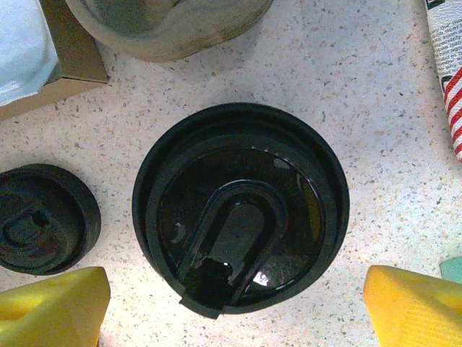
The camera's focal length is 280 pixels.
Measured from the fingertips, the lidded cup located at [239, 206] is 2.5 cm away.
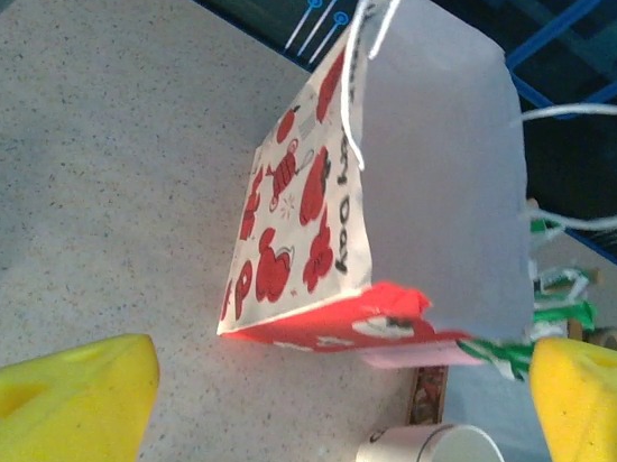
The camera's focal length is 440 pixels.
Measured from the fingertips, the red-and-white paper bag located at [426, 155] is 21.8 cm away.
